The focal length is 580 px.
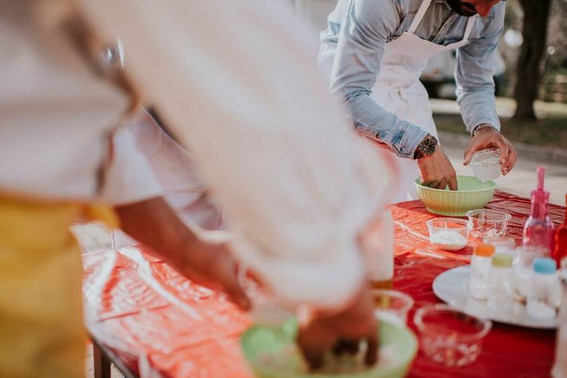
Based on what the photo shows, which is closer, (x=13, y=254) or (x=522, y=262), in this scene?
(x=13, y=254)

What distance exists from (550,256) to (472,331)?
0.42 metres

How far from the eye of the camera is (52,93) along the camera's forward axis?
2.26 ft

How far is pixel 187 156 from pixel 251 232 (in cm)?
157

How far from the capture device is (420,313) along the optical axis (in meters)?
1.16

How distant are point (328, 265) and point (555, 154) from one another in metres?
8.93

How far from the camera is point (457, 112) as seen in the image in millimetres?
14360

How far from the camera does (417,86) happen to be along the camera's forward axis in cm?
272

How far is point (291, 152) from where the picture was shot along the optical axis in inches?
23.7

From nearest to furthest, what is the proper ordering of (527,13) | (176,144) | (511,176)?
(176,144)
(511,176)
(527,13)

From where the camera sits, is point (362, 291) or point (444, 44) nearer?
point (362, 291)

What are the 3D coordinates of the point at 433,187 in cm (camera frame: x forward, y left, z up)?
(217, -56, 0)

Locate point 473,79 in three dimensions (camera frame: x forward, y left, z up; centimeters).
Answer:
(269, -88, 51)

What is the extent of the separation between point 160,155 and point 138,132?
0.12 m

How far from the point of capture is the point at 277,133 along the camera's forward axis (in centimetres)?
60

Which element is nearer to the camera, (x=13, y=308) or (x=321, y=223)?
(x=321, y=223)

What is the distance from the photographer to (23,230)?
2.39 feet

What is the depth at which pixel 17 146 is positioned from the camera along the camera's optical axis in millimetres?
692

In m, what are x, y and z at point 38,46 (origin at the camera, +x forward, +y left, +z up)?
(0.69, 0.29, 0.17)

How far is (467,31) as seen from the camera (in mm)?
2471

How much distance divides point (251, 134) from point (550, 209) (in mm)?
1936

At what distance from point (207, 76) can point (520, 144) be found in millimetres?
9395

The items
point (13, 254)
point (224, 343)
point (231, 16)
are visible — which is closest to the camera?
point (231, 16)
